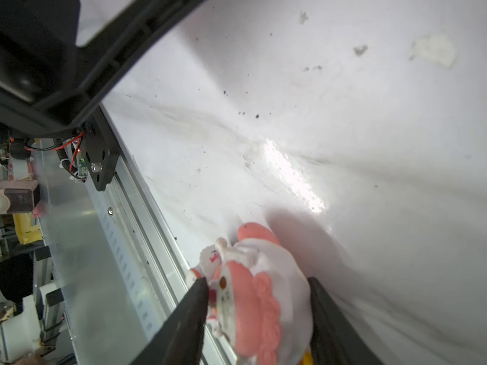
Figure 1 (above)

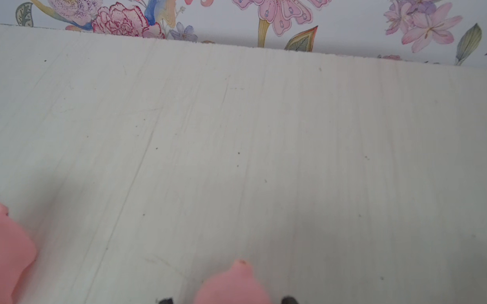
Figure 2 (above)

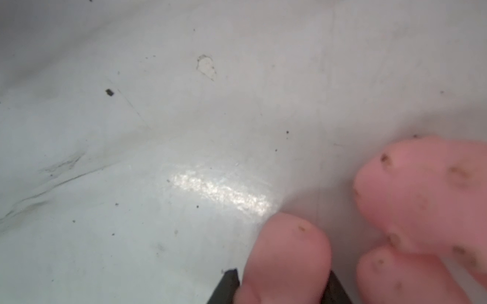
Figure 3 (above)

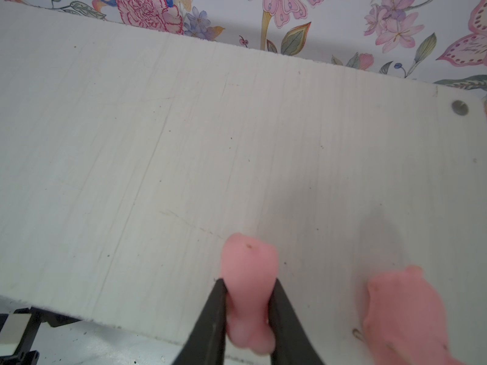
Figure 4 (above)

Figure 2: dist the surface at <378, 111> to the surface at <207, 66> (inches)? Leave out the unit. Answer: 4.2
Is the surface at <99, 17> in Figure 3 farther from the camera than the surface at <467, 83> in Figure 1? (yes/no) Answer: yes
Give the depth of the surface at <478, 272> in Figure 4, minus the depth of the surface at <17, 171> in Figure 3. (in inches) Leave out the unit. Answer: -1.4
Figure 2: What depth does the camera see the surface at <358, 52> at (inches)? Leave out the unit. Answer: 16.7
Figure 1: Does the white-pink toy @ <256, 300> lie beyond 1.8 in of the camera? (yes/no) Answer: yes
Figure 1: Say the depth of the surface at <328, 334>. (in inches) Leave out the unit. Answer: 2.6
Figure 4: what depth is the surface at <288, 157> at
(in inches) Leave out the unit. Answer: 5.5
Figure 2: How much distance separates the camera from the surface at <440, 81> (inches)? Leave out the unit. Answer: 6.6
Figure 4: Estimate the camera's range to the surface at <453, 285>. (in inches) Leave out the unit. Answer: 4.7
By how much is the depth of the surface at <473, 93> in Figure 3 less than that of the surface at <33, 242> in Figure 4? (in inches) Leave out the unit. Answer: 2.0
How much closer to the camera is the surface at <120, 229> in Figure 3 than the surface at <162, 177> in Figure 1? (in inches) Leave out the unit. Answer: 1.4
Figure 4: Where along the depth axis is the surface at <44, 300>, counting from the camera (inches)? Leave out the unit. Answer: 4.5
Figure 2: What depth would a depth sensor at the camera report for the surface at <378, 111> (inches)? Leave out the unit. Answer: 6.1
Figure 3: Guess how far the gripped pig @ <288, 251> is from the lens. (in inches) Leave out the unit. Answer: 3.2
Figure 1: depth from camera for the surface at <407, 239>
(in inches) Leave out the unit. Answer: 2.9
